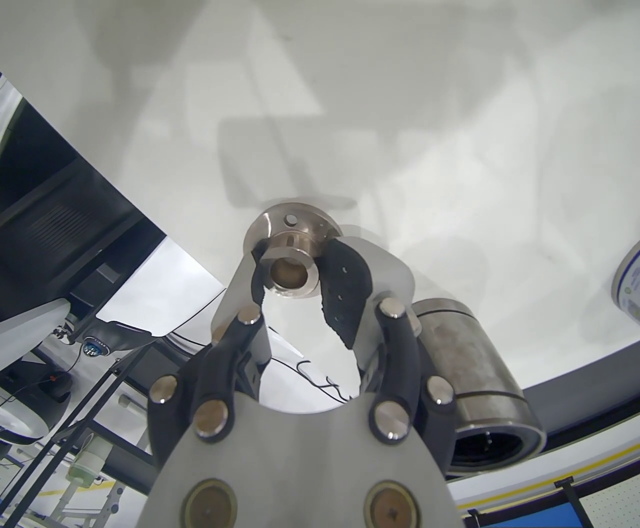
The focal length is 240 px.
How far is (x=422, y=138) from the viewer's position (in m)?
0.100

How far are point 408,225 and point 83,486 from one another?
1.118 meters

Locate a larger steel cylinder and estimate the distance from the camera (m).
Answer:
(470, 370), 0.098 m

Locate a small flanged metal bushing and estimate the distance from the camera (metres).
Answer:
(289, 249), 0.111 metres

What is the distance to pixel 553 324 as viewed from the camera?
0.444 feet

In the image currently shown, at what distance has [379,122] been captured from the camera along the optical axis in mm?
99

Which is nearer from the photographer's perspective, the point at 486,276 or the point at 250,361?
the point at 250,361

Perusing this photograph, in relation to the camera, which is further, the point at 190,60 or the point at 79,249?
the point at 79,249

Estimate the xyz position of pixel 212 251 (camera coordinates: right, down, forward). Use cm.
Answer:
(-5.8, -0.1, 14.4)

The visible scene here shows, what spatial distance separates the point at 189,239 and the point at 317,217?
0.261 feet

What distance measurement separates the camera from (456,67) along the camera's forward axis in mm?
86

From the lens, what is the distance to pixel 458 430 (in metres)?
0.083

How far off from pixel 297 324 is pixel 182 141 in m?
0.126

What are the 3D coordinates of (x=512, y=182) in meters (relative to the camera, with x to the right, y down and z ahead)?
(0.093, -0.032, 0.102)

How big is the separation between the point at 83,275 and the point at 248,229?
556 millimetres

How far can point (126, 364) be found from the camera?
109.9 centimetres

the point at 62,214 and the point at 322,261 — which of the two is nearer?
the point at 322,261

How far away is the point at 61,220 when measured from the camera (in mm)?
431

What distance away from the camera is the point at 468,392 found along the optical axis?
9.0 cm
